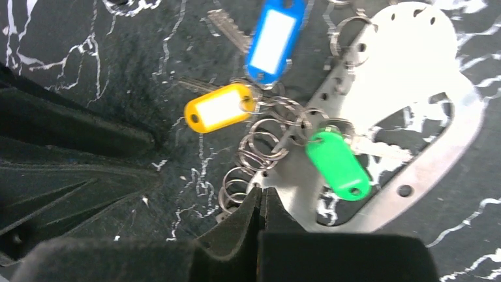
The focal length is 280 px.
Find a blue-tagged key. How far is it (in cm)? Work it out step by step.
Location: (281, 19)
Endpoints: (256, 33), (293, 46)
Size in pixels = √((293 − 256)² + (46 − 33)²) = 39 px
True size ≈ 2.1 cm
Distance = focal length × true size ÷ size in pixels = 280 × 2.1 ÷ 39 = 15.1 cm
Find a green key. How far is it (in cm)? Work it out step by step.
Location: (329, 153)
Endpoints: (323, 176), (353, 155)
Size in pixels = √((353 − 323)² + (176 − 155)²) = 37 px
True size ≈ 2.1 cm
Distance = focal length × true size ÷ size in pixels = 280 × 2.1 ÷ 37 = 15.9 cm
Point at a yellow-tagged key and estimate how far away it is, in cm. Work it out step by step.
Location: (220, 109)
Endpoints: (213, 91), (226, 126)
Size in pixels = √((226 − 213)² + (126 − 91)²) = 37 px
True size ≈ 2.2 cm
Distance = focal length × true size ÷ size in pixels = 280 × 2.2 ÷ 37 = 16.6 cm
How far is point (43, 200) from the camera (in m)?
0.138
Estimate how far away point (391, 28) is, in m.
0.136
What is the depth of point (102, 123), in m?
0.168
